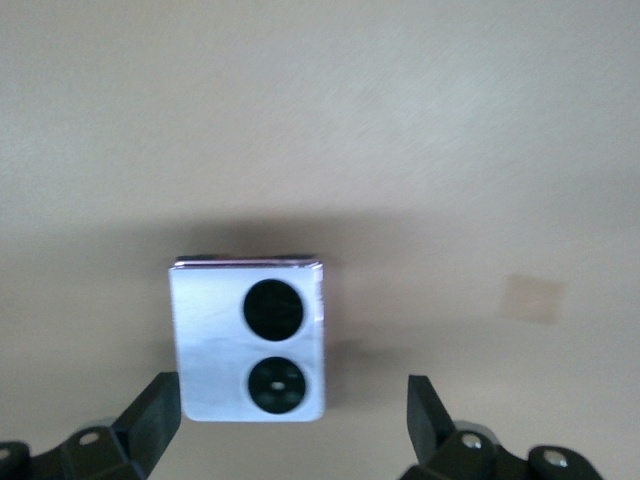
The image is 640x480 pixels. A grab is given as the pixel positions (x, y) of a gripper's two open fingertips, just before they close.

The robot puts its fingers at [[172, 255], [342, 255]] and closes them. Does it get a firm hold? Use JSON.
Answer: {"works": true}

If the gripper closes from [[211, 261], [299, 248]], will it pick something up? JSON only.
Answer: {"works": false, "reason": "too_narrow"}

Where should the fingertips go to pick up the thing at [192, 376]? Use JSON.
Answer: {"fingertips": [[173, 245], [348, 287]]}

